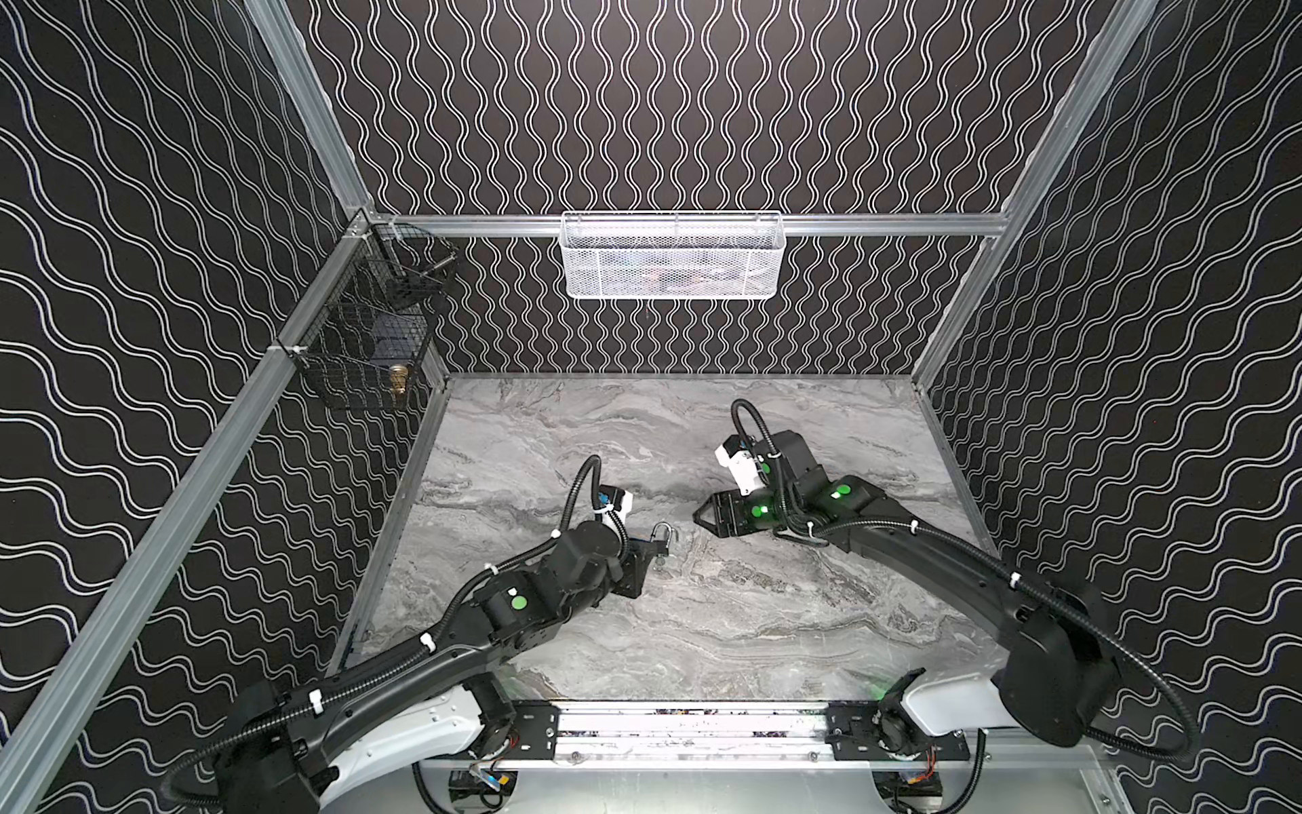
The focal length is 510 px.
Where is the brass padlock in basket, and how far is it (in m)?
(399, 372), 0.828 m
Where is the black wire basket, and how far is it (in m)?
(381, 301), 1.015 m
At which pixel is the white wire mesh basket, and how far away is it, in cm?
(673, 247), 60.2 cm
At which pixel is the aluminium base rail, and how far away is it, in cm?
(588, 733), 77.0 cm
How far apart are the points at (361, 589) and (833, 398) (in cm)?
106.6
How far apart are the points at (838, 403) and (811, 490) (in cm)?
60.0
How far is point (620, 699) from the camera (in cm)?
79.2
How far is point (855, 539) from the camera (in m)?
0.577
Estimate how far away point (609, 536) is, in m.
0.596
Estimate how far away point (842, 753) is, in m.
0.739
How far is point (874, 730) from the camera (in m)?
0.755
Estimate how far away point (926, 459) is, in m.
1.075
